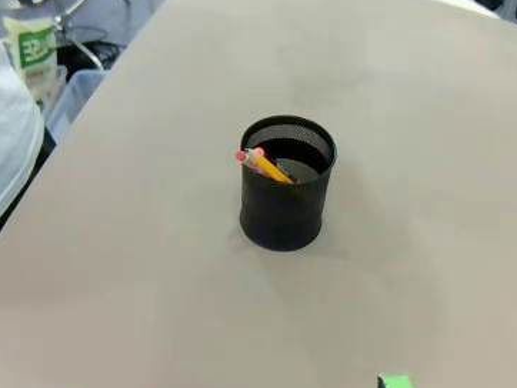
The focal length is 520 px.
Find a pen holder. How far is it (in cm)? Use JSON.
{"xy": [280, 211], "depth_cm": 44.8}
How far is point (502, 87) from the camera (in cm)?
63.6
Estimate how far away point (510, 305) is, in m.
0.46
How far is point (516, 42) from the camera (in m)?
0.70
